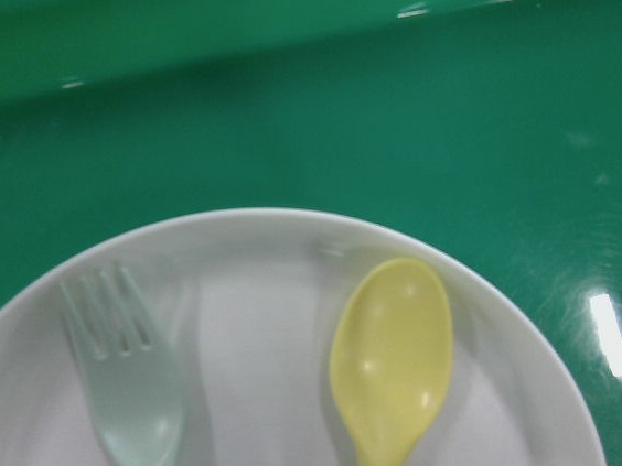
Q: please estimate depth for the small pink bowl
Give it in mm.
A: no small pink bowl in view
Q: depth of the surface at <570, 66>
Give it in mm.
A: roughly 155 mm
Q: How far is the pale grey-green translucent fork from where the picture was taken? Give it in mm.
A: roughly 146 mm
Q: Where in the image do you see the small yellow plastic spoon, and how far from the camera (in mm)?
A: <393, 350>, 144 mm
